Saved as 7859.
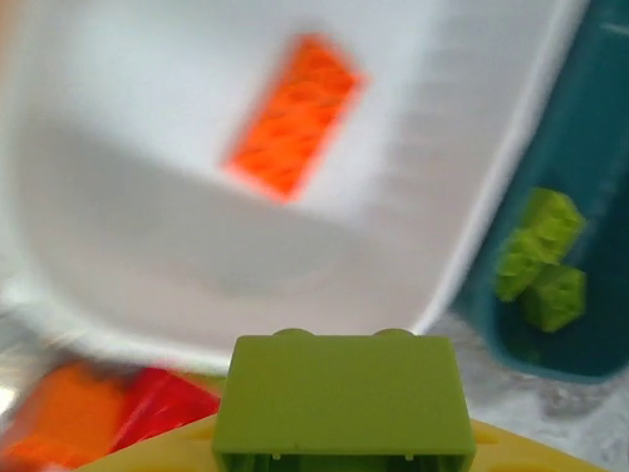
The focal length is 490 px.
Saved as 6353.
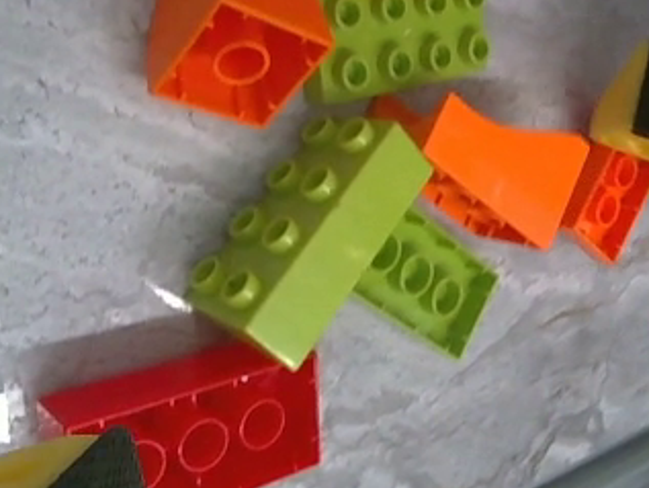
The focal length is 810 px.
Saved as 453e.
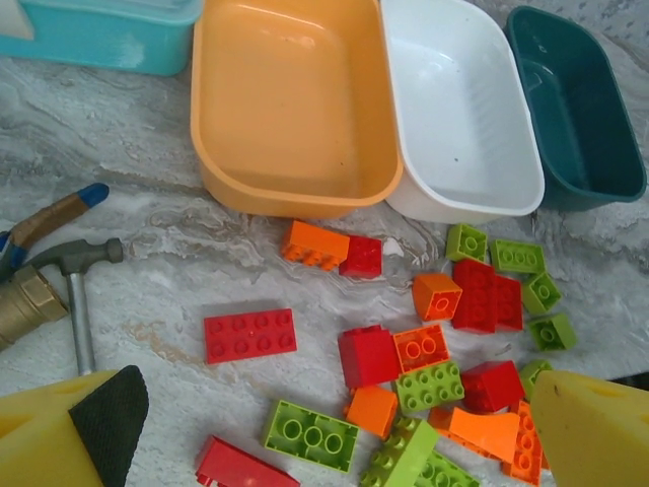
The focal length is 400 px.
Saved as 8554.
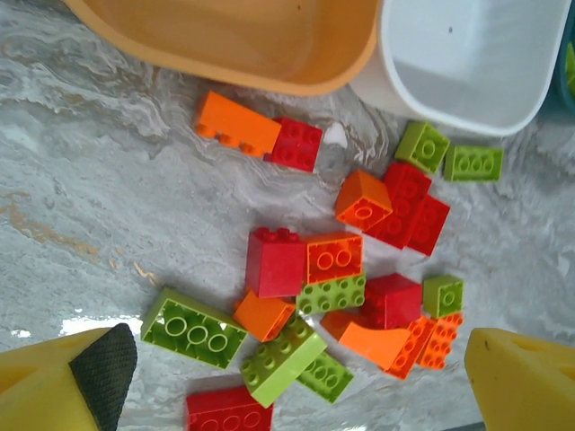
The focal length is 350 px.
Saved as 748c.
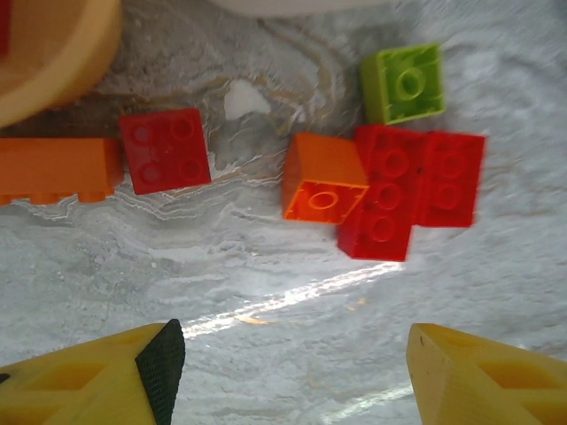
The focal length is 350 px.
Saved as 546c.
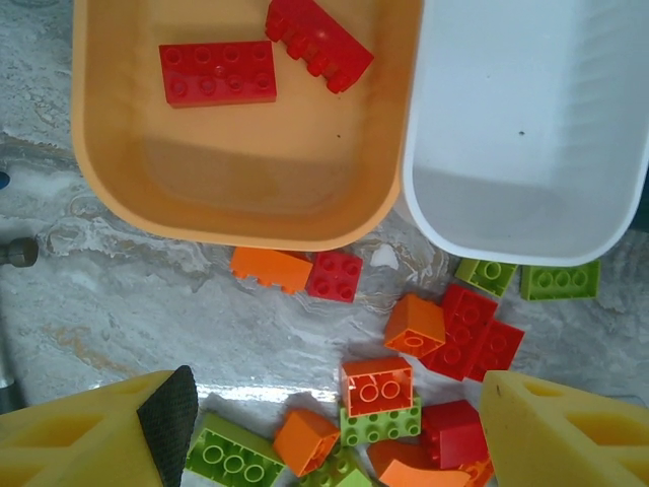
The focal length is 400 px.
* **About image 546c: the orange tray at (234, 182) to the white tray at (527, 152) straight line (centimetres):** 21.6
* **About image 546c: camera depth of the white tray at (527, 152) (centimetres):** 29.7
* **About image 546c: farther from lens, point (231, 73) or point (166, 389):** point (231, 73)
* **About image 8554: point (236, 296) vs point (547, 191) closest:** point (236, 296)
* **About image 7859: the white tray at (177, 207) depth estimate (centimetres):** 20.1
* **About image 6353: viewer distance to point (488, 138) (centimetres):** 22.1
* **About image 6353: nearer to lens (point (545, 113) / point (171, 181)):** point (171, 181)
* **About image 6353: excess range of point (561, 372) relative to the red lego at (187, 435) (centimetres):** 11.8
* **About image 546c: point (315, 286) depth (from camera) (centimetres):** 26.0
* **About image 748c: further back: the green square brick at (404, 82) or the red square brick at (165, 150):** green square brick
